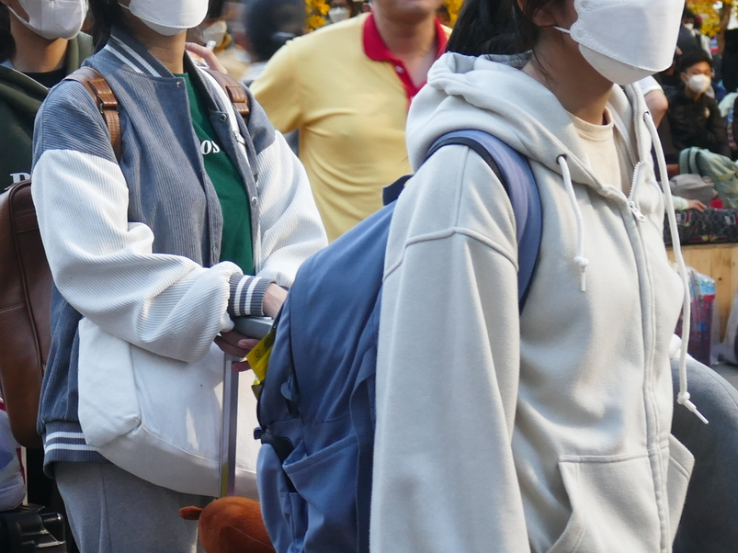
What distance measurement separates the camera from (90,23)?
3256 millimetres

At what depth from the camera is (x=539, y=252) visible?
7.01 ft

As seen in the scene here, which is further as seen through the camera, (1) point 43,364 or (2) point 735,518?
(1) point 43,364

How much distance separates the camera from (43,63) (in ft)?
12.2

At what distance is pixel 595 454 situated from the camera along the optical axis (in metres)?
2.14

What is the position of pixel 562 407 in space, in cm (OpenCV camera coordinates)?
(22, 15, 213)

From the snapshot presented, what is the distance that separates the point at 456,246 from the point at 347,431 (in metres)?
0.31

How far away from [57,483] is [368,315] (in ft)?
3.84

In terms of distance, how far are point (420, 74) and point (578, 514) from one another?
7.91 feet

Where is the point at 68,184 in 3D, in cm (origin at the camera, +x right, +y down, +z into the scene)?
(-49, -15, 289)

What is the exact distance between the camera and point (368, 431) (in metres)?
2.20

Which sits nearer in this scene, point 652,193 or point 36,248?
point 652,193

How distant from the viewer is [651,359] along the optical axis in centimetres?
222

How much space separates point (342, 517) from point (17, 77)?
1700 mm

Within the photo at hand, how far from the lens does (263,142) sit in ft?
10.9

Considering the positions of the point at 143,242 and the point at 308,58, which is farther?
the point at 308,58

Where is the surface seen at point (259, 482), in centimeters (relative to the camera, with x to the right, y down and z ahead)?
(-14, 27, 234)

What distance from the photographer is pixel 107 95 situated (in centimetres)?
300

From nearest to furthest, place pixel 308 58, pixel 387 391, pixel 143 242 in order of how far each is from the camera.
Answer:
1. pixel 387 391
2. pixel 143 242
3. pixel 308 58

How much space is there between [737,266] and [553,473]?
8.37 meters

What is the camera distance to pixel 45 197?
2920 mm

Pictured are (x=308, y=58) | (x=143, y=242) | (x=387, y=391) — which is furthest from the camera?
(x=308, y=58)

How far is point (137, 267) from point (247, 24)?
4.69 metres
